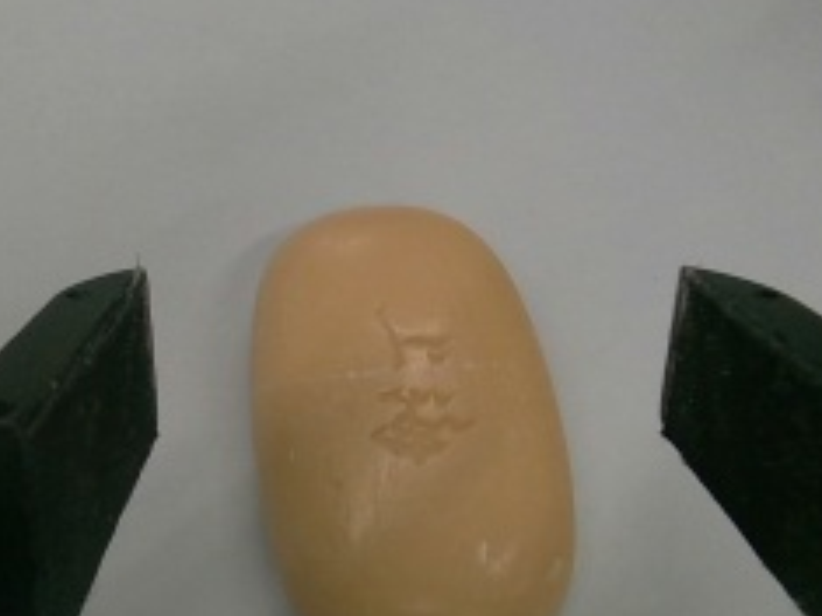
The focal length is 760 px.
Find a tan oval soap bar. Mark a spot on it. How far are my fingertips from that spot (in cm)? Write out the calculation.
Where the fingertips would meet: pixel (397, 316), depth ≈ 11.2 cm
Tan oval soap bar: pixel (414, 467), depth ≈ 12.9 cm
Ahead = object depth - fingertip depth = 12.9 - 11.2 = 1.7 cm
Right of the fingertips ≈ 0.5 cm
Down from the fingertips ≈ 2.7 cm
Total distance = √(ahead² + right² + down²) = √(1.7² + 0.5² + 2.7²) = 3.2 cm
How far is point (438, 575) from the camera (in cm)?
12.2
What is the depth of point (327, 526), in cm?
12.7
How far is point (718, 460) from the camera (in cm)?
8.7
